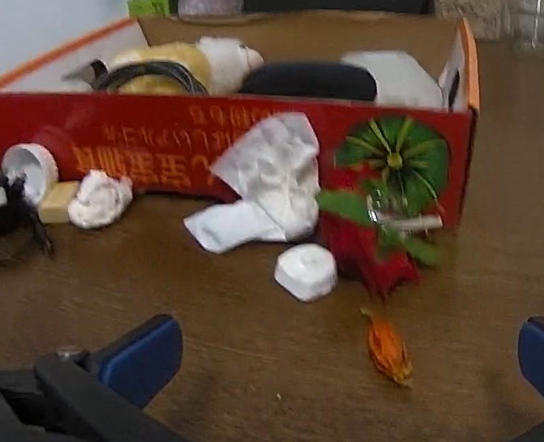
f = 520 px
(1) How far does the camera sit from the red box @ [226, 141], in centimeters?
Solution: 27.8 centimeters
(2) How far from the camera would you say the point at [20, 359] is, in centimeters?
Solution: 21.6 centimeters
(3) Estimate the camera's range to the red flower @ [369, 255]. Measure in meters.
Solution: 0.221 meters
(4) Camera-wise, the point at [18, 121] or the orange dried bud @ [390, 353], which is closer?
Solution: the orange dried bud @ [390, 353]
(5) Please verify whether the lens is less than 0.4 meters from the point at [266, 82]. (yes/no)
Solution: yes
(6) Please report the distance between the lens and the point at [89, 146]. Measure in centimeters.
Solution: 31.1 centimeters
